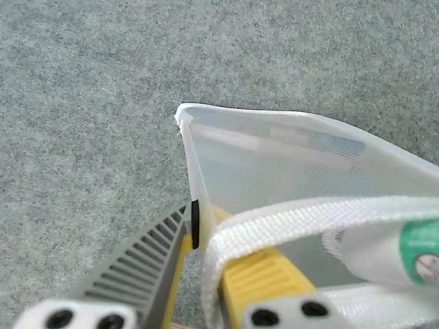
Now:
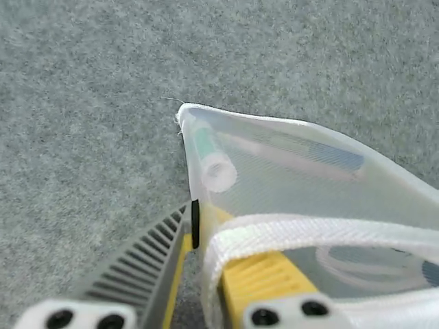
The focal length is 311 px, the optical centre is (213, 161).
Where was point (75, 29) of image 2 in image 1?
out of view
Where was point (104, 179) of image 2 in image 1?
[74, 202]
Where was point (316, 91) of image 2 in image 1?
[250, 39]
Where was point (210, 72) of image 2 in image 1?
[136, 61]
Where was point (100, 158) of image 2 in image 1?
[62, 184]
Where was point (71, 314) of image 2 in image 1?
on the gripper
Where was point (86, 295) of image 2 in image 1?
on the gripper
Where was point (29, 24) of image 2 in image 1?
out of view
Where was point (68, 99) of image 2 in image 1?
[11, 140]
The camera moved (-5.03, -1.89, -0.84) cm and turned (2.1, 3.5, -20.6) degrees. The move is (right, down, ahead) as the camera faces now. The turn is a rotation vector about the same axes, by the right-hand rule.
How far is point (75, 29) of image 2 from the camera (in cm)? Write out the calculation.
In image 1: out of view, so can't triangulate
Depth: about 27.2 cm
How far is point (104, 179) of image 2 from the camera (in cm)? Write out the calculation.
In image 1: (74, 202)
Lens distortion: small
Without the rotation = (74, 202) rotated by (-2.1, -3.5, 20.6) degrees = (43, 158)
Disparity in x = 43 - 104 = -61 px
Pixels from centre = 43 - 213 = -170 px
Depth = (focal length * move right - pixels from centre * move ahead) / disparity = (311 * (-5.03) - (-170) * (-0.84)) / (-61) = (-1564.33 - 142.8) / (-61) = -1707.13 / (-61) = 28.0 cm
